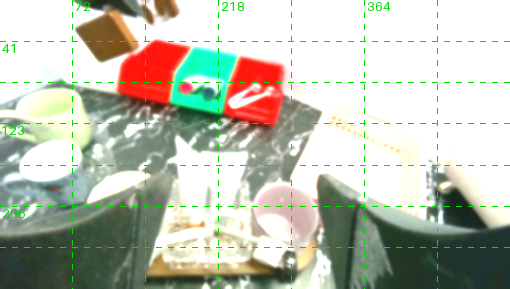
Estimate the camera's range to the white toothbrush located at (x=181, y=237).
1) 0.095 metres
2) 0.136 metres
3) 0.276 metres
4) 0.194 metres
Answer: 3
